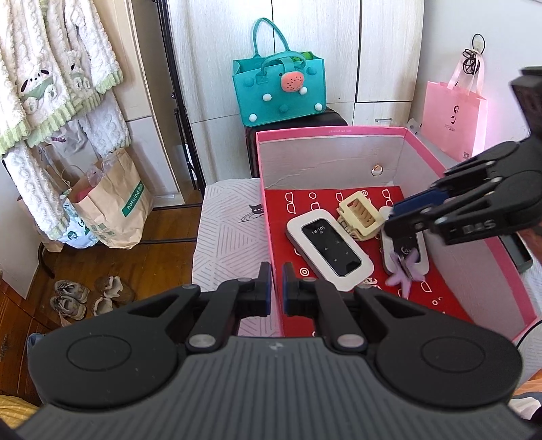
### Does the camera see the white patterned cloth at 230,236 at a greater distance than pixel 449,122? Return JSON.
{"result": false}

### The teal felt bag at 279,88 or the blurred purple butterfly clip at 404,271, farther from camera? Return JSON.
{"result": "teal felt bag"}

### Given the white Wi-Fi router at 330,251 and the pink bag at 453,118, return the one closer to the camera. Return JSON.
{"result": "white Wi-Fi router"}

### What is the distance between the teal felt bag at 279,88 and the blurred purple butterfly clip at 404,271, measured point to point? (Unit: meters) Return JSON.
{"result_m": 0.676}

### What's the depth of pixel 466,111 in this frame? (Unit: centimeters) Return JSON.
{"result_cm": 67.1}

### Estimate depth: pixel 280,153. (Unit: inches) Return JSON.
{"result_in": 12.1}

